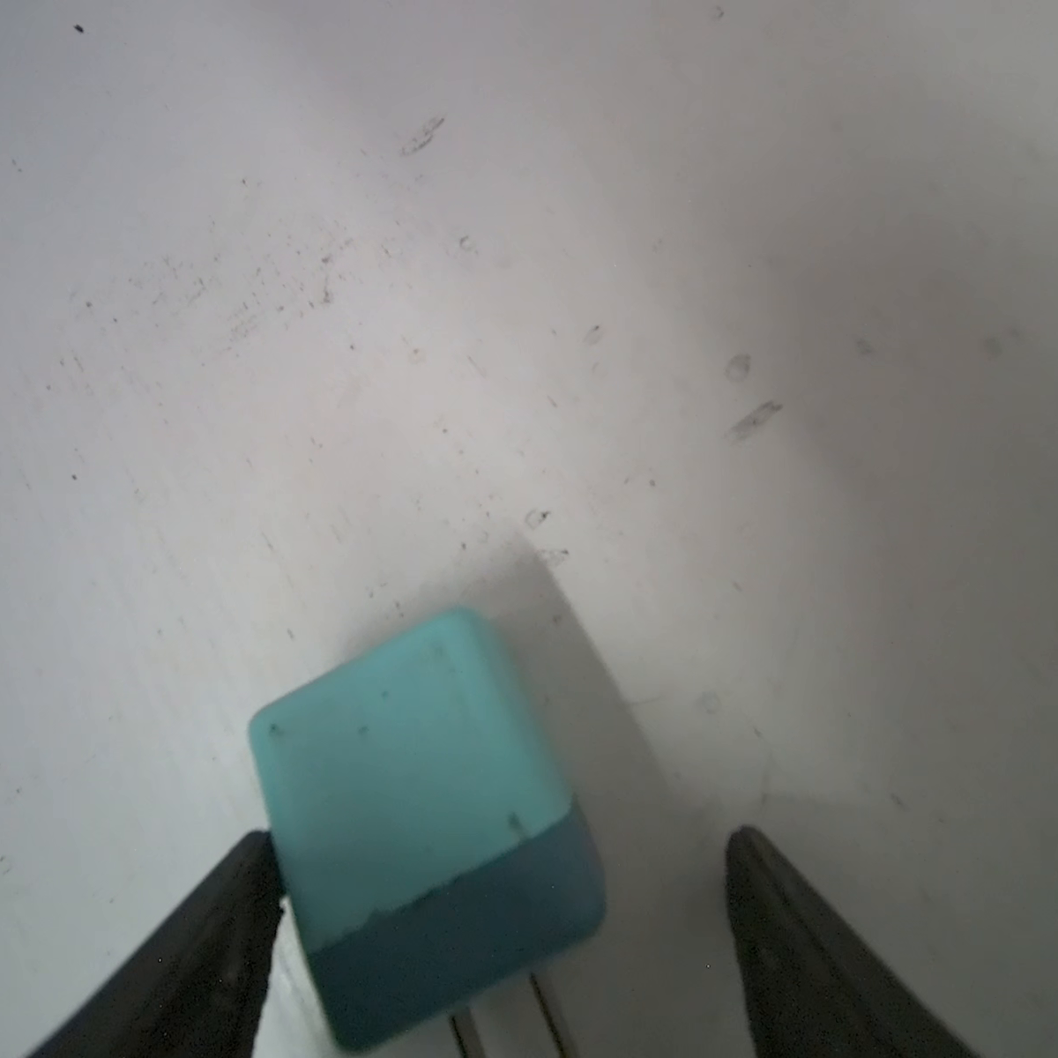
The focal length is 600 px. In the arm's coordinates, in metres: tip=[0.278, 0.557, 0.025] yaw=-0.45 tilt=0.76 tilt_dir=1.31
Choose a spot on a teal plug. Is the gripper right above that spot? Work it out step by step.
Teal plug: pixel (423, 825)
Going straight down, the gripper lands at: (495, 858)
Offset right in the image ≈ -0.006 m
Offset up in the image ≈ 0.007 m
Image right, in the arm's axes = (cos(yaw), sin(yaw)) = (cos(-0.45), sin(-0.45)) = (0.900, -0.435)
Image up, in the arm's axes = (-sin(yaw), cos(yaw)) = (0.435, 0.900)
Move = offset right × image right + offset up × image up = -0.006 × (0.900, -0.435) + 0.007 × (0.435, 0.900) = (-0.002, 0.009) m
Goal = tip + move = (0.278, 0.557) + (-0.002, 0.009) = (0.276, 0.566) m
Distance to move = √((-0.002)² + 0.009²) = 0.009 m
Lined up (within 0.02 m)? 0.009 < 0.02, so yes
